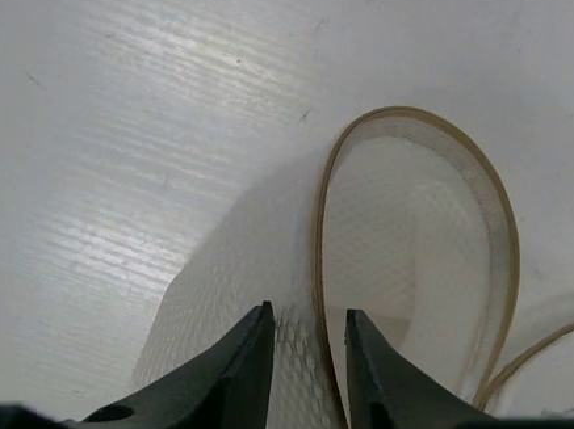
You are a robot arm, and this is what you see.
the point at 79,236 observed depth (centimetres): 24.5
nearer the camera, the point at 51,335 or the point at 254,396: point at 254,396
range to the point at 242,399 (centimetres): 9.6
